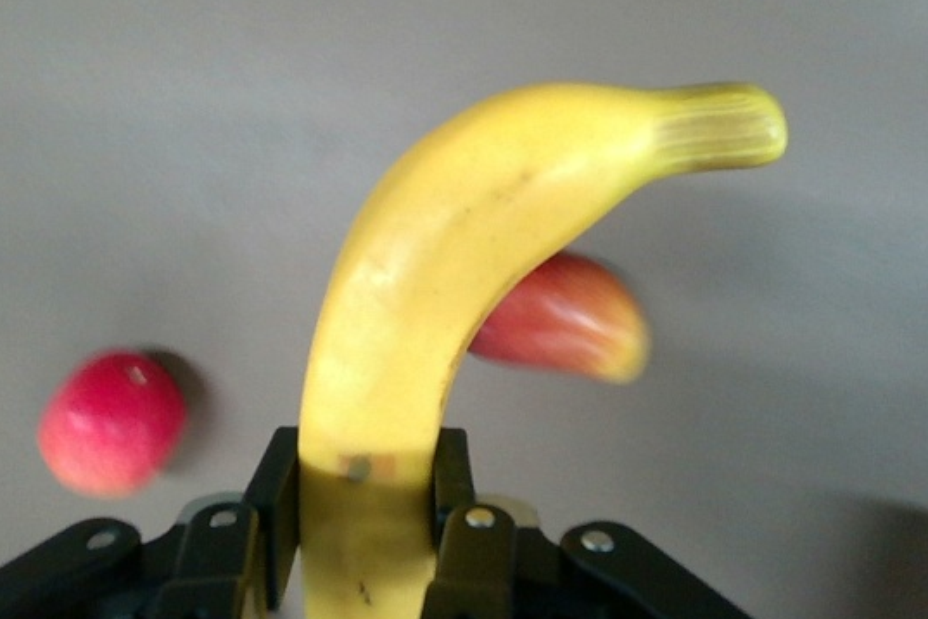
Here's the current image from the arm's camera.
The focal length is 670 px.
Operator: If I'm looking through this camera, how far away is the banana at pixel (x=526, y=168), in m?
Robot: 0.131 m.
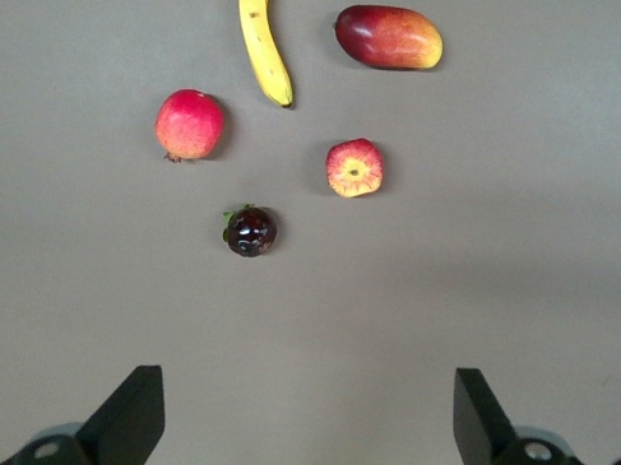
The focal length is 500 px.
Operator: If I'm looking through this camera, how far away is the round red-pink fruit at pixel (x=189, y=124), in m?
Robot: 0.545 m.
